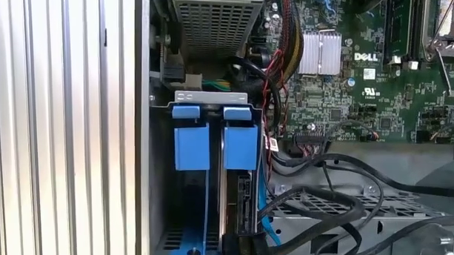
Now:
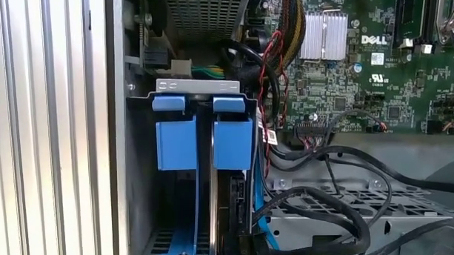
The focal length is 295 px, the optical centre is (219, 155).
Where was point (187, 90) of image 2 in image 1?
[201, 101]
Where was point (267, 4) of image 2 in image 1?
[268, 24]
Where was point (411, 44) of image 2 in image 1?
[399, 61]
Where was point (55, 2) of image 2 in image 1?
[75, 21]
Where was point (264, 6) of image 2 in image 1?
[266, 26]
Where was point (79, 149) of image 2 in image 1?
[93, 156]
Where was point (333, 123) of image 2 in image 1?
[329, 132]
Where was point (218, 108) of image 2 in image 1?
[227, 116]
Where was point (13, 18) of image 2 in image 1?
[36, 35]
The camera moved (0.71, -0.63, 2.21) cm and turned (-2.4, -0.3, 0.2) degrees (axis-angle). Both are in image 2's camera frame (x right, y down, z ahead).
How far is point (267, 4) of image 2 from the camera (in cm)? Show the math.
Same point in image 1: (268, 24)
Lens distortion: small
Corrected for the turn = (268, 24) rotated by (2.4, 0.3, -0.2) degrees = (270, 9)
Disparity in y = 9 − 4 = 5 px, too small to triangulate
Depth ≈ 27.0 cm
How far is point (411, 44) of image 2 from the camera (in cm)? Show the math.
Same point in image 1: (399, 61)
Lens distortion: small
Corrected for the turn = (399, 61) rotated by (2.4, 0.3, -0.2) degrees = (403, 46)
Disparity in x = 403 − 411 = -8 px, too small to triangulate
Depth ≈ 27.4 cm
